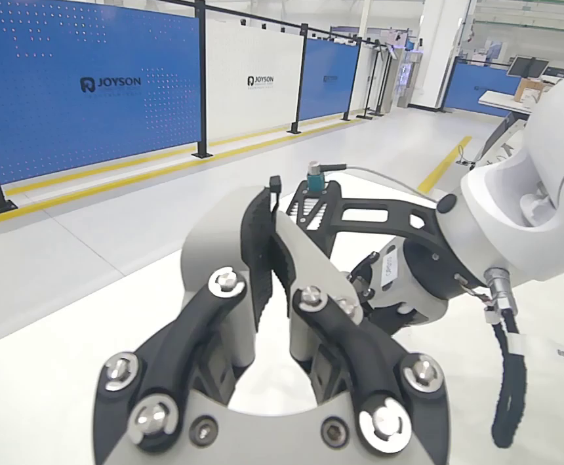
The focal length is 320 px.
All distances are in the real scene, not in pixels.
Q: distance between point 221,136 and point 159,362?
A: about 284.5 cm
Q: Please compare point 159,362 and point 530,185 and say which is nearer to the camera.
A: point 159,362
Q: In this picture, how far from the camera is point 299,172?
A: about 255.6 cm
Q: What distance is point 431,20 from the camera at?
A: about 456.4 cm
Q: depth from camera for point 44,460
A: about 24.0 cm
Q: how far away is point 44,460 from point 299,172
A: about 243.5 cm
